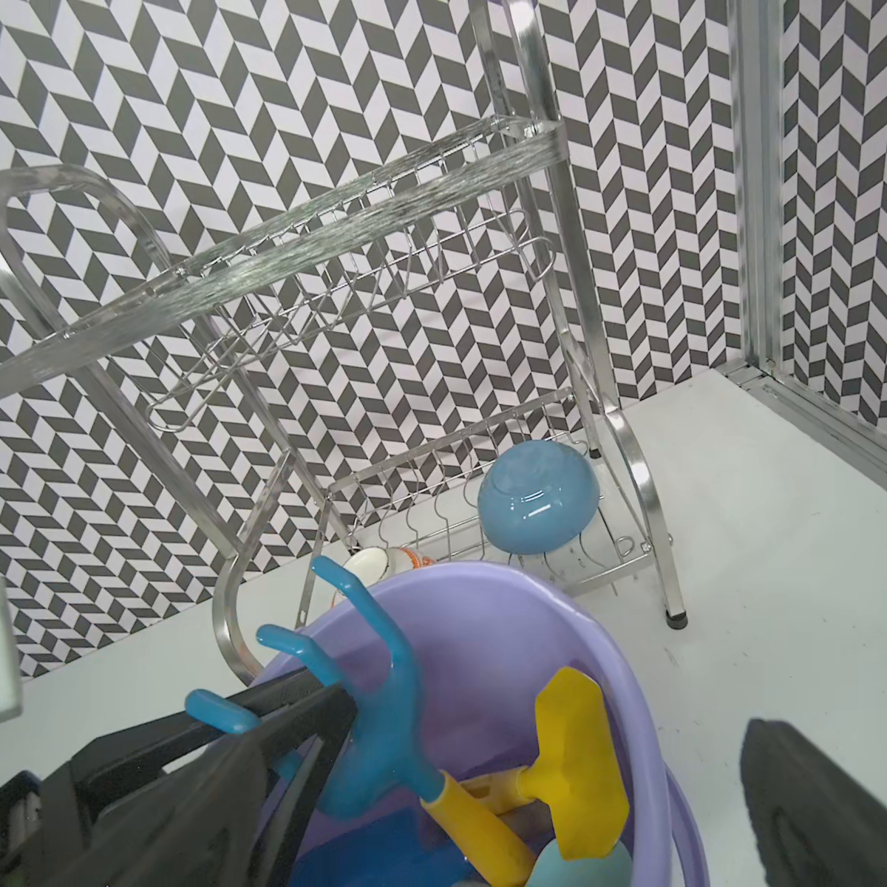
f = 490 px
measured depth of the yellow spade located at (x=574, y=775)	194 millimeters.
fingertip move to the dark blue trowel located at (x=369, y=851)	53 millimeters left, 193 millimeters down, 82 millimeters forward.
shift to point the jaws at the yellow spade located at (x=574, y=775)	40 millimeters right, 101 millimeters down.
